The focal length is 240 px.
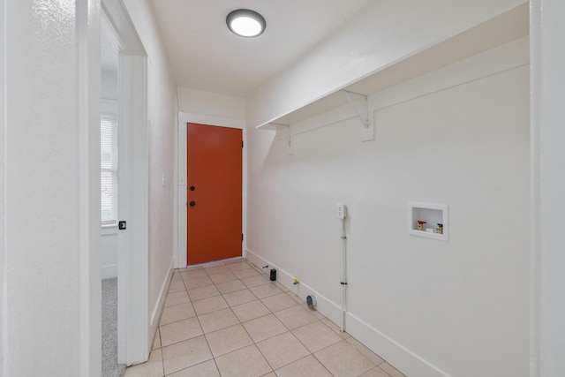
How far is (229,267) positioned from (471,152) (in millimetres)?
2992

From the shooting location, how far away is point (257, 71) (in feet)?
9.20

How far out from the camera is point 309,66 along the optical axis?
2289 millimetres

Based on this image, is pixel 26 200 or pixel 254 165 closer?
pixel 26 200

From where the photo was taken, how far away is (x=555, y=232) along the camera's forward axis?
41 centimetres

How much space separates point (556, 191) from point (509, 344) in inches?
45.9

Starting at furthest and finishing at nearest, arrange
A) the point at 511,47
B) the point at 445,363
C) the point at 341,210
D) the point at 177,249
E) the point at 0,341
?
the point at 177,249 → the point at 341,210 → the point at 445,363 → the point at 511,47 → the point at 0,341

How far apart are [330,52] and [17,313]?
7.49 feet

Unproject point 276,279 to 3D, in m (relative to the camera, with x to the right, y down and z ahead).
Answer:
(-0.07, 1.10, 2.89)

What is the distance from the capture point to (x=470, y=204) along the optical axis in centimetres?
123

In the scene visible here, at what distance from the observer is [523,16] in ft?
3.00

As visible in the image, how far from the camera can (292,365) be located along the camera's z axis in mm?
1576

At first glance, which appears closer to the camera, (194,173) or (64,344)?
(64,344)

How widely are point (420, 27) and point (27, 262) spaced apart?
6.22ft

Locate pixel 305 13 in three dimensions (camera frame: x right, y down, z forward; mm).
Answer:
(178, -1333, 1820)

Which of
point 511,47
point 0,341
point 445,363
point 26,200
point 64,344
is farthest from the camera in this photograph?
point 445,363

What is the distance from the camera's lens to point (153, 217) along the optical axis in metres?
1.85

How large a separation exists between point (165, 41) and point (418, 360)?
10.4 ft

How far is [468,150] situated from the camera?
1238 millimetres

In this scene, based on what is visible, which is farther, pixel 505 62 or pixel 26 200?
pixel 505 62

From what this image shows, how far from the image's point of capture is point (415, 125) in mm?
1467

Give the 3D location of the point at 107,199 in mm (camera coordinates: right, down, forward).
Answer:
(-2193, 133, 2988)

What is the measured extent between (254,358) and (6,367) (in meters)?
1.55
